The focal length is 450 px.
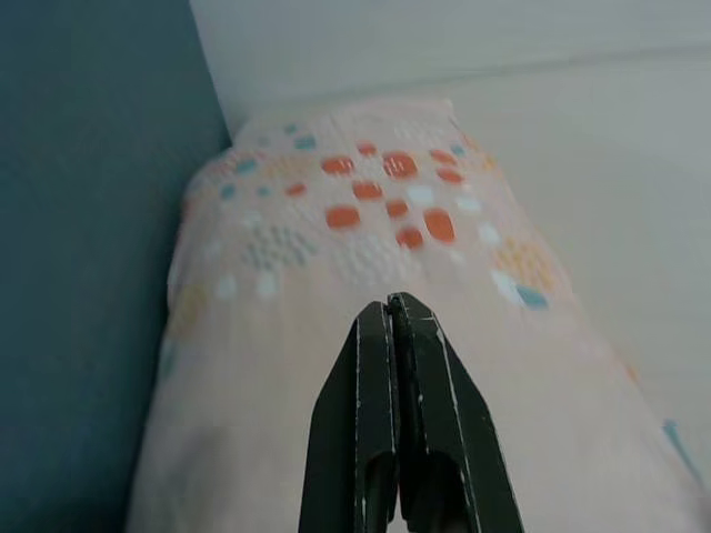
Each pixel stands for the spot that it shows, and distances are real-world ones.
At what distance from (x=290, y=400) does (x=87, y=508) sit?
0.567ft

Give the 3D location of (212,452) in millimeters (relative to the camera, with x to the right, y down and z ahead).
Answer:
(-81, 104, 255)

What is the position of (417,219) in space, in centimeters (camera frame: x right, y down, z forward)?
(4.9, -4.0, 37.6)

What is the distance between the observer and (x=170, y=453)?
26.5 centimetres

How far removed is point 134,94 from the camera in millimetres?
444

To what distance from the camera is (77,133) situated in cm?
33.7

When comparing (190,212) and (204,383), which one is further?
(190,212)

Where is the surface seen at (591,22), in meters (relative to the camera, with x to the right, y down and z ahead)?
(0.408, -0.427, 0.789)

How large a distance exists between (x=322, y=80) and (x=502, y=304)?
1.999 ft

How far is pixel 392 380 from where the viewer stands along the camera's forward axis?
0.253 ft

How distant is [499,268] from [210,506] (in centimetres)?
24.5

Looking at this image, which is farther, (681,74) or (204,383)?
(681,74)

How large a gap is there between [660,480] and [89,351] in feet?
1.204

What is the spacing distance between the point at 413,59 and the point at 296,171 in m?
0.467

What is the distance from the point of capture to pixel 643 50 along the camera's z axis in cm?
82.7

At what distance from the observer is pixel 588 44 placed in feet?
2.661

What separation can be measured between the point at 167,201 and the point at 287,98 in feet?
1.261

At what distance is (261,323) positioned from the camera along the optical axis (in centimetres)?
31.0

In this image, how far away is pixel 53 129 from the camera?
310mm

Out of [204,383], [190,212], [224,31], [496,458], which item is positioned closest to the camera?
[496,458]

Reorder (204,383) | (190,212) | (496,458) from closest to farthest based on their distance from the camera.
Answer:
(496,458) → (204,383) → (190,212)

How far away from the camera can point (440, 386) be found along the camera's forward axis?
73 millimetres
